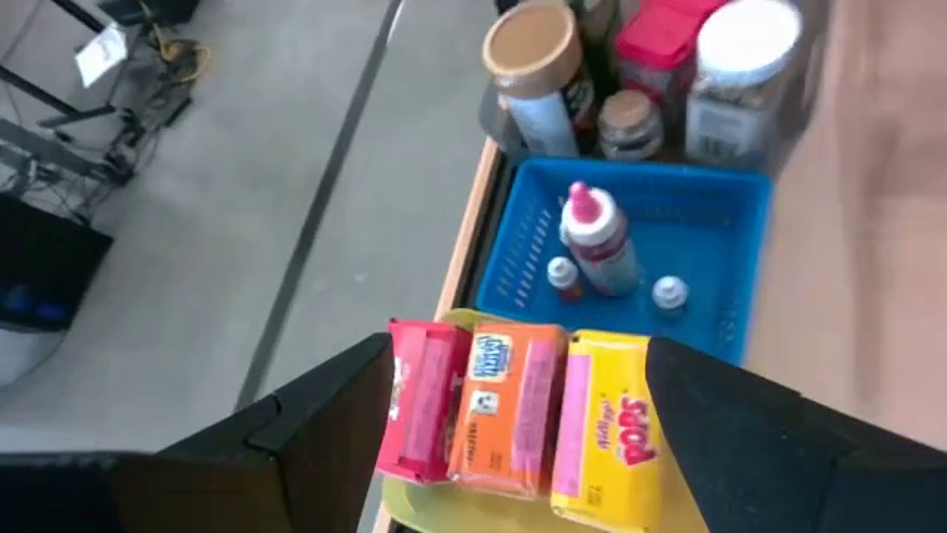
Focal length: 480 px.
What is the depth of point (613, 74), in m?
0.328
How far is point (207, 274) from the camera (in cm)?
181.4
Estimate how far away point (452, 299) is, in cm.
36.4
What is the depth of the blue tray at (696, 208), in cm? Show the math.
Physical size ≈ 15.1 cm
Edges: (502, 219), (756, 271)
Size in the image = sqrt((756 - 502)^2 + (271 - 219)^2) = 259 px
Distance = focal length * physical size / size in the image = 480 * 15.1 / 259 = 28.0 cm
